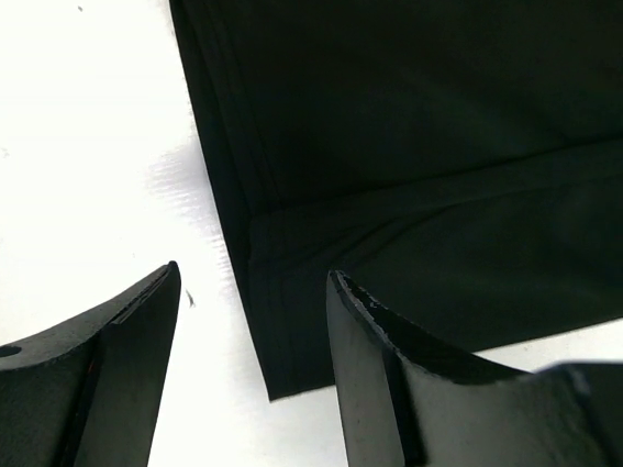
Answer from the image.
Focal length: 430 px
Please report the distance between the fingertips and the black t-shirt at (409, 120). 128 mm
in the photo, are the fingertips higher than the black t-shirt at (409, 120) no
